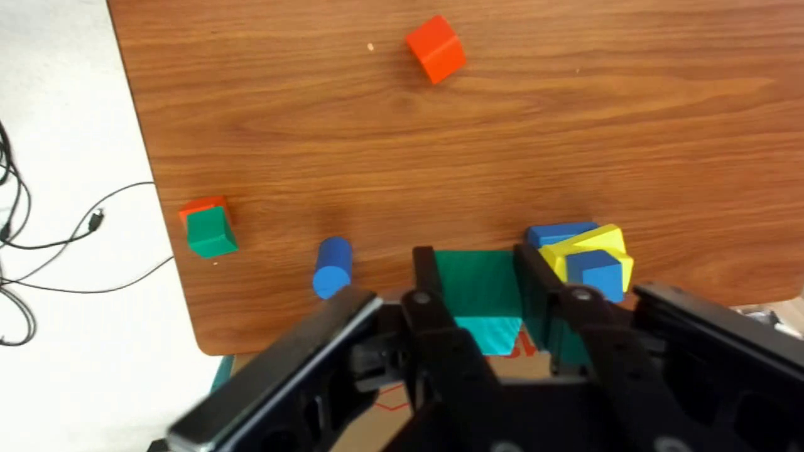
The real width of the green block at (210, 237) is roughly 3.2 centimetres.
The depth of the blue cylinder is 35.2 centimetres.
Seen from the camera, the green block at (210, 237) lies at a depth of 34.2 centimetres.
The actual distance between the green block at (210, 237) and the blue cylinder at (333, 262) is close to 9.2 centimetres.
